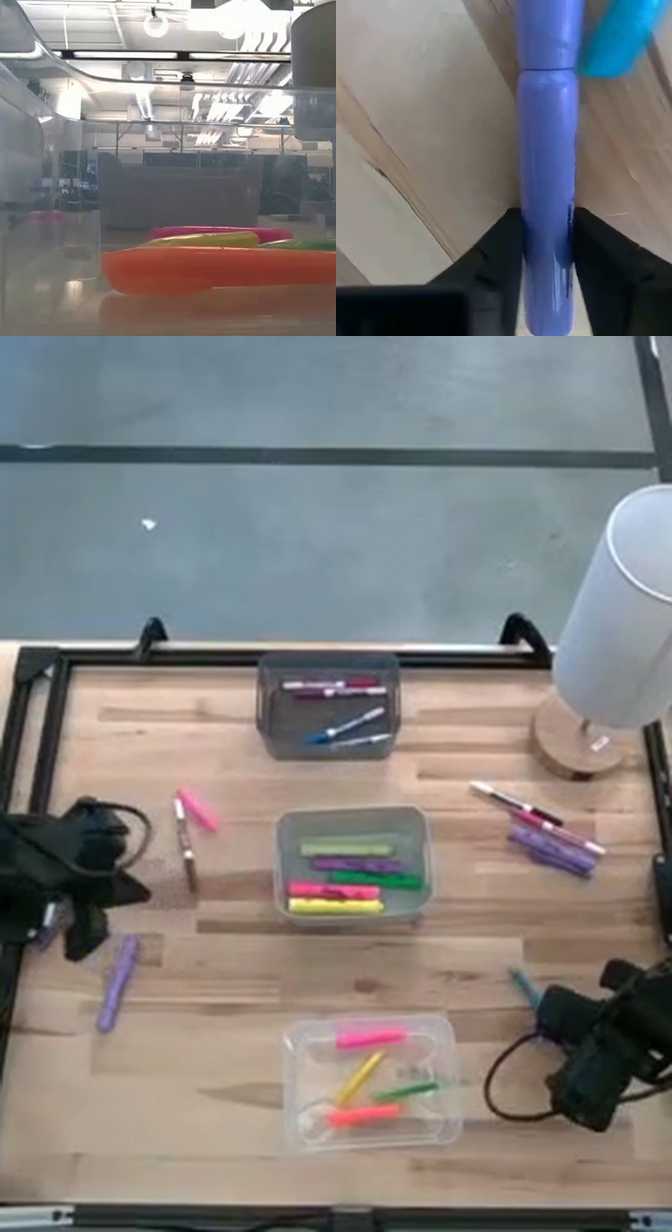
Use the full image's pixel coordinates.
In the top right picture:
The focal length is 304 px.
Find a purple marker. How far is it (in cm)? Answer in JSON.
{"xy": [545, 140], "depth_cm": 7.9}
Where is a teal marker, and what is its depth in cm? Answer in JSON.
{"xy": [618, 37], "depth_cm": 7.6}
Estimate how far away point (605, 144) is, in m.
0.09
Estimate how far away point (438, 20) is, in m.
0.08
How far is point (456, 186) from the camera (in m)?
0.10
